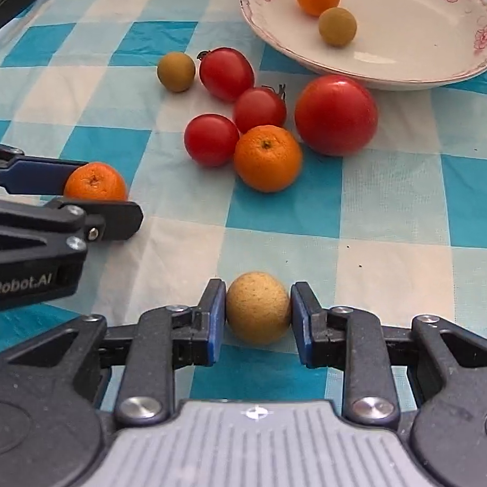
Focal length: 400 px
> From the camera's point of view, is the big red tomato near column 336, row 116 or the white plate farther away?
The white plate
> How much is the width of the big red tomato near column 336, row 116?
4.1 centimeters
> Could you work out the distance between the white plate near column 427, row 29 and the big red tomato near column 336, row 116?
13.9 centimeters
